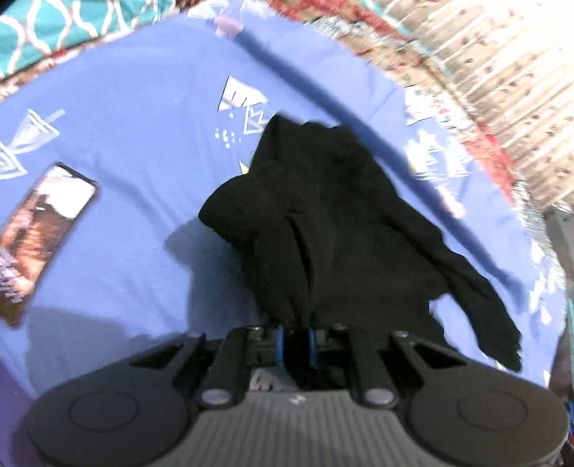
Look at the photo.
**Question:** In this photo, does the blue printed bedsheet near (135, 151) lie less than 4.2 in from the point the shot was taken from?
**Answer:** nope

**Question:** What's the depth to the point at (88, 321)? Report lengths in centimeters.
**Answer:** 15.9 cm

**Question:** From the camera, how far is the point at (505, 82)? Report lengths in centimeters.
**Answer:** 84.3 cm

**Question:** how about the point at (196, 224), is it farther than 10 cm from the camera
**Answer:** yep

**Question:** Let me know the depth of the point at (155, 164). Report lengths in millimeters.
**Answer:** 246 mm

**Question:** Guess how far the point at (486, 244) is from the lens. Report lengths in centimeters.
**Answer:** 54.2 cm

